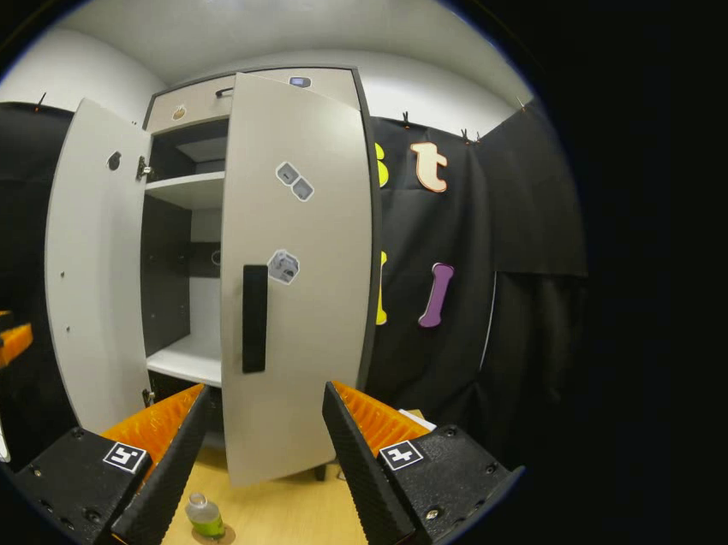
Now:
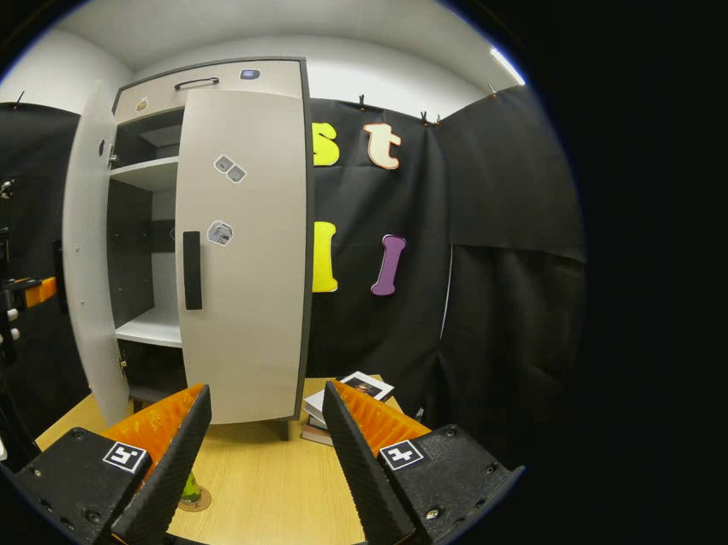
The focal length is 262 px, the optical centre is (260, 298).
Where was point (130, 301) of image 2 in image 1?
[162, 329]
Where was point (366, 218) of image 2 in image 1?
[416, 245]
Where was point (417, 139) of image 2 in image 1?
[461, 158]
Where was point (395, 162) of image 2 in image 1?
[443, 184]
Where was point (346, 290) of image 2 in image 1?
[394, 322]
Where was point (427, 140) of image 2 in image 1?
[470, 160]
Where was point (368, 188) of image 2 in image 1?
[418, 213]
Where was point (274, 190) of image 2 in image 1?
[337, 214]
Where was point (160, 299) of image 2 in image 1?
[197, 327]
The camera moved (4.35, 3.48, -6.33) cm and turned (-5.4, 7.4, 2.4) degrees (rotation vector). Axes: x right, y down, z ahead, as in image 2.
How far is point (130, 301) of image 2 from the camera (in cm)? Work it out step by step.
In image 1: (162, 329)
Lens distortion: too large to triangulate
Depth by eye ≈ 71.7 cm
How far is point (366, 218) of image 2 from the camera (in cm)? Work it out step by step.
In image 1: (416, 245)
Lens distortion: too large to triangulate
Depth by eye ≈ 93.4 cm
